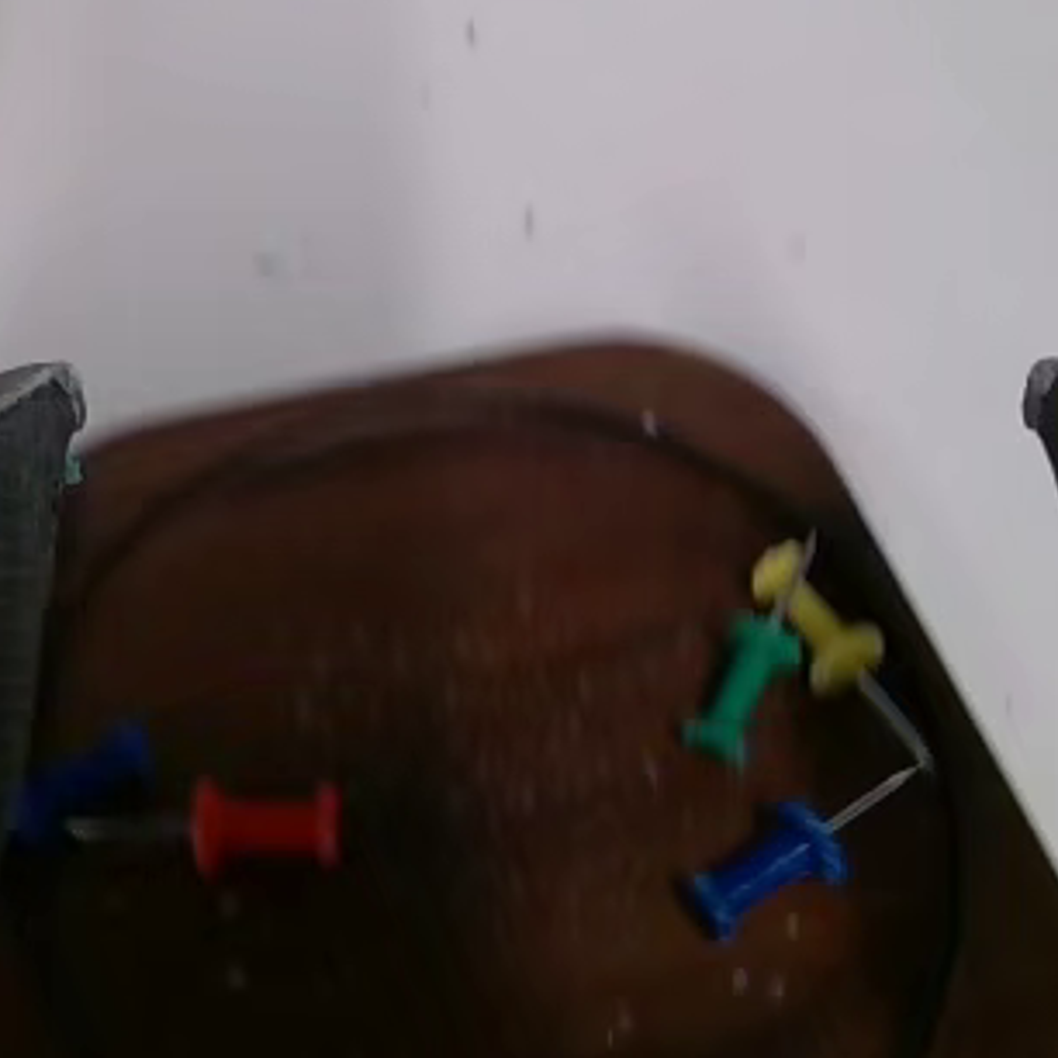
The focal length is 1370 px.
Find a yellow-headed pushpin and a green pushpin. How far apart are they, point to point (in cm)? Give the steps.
Yellow-headed pushpin: at (841, 651), depth ≈ 14.9 cm
Green pushpin: at (765, 651), depth ≈ 15.0 cm
Offset in the image plane ≈ 0.8 cm
Depth offset = 15.0 - 14.9 = 0.1 cm
Distance = √(offset in the image plane² + depth offset²) = √(0.8² + 0.1²) = 0.8 cm
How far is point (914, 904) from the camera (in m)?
0.131
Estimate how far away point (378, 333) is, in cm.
18.8
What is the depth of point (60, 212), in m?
0.201
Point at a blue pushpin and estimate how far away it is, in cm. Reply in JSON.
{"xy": [74, 779], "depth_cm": 14.1}
